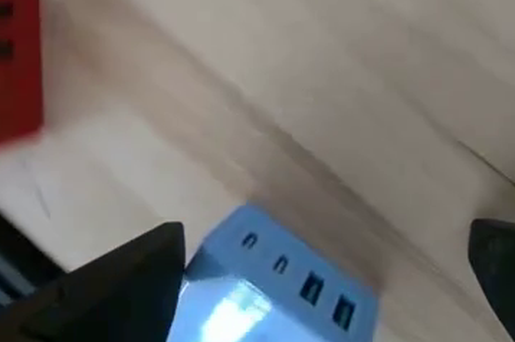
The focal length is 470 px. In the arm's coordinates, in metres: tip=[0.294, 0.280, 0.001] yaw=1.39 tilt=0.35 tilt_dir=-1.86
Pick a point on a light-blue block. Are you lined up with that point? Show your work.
Light-blue block: pixel (262, 324)
Spot straight below the gripper: (347, 222)
Gap right in the image ≈ -0.012 m
Gap up in the image ≈ -0.014 m
Image right, in the arm's axes = (cos(yaw), sin(yaw)) = (cos(1.39), sin(1.39)) = (0.180, 0.984)
Image up, in the arm's axes = (-sin(yaw), cos(yaw)) = (-0.984, 0.180)
Move = gap right × image right + gap up × image up = -0.012 × (0.180, 0.984) + (-0.014) × (-0.984, 0.180) = (0.012, -0.014) m
New position = tip + move = (0.294, 0.280) + (0.012, -0.014) = (0.306, 0.266) m
Length of the move = √(0.012² + (-0.014)²) = 0.018 m
Lined up (within 0.02 m)? 0.018 < 0.02, so yes
